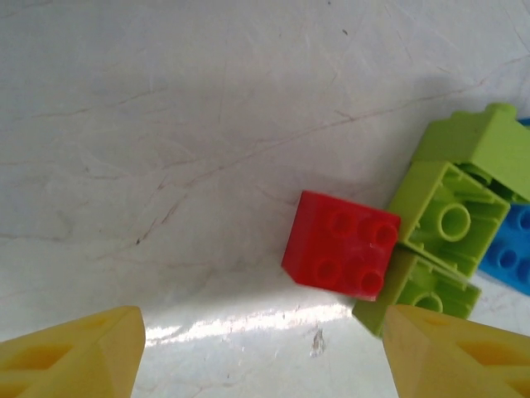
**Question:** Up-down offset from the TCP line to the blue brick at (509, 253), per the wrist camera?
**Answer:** up 0.2 centimeters

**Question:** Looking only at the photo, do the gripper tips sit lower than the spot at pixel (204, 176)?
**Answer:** yes

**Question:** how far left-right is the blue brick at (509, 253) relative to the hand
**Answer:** right 9.2 centimeters

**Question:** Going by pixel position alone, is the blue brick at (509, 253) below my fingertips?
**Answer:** no

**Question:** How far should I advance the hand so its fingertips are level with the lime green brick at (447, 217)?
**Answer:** approximately 3.5 centimeters

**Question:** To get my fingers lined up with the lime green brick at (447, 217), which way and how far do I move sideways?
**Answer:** right 6.8 centimeters

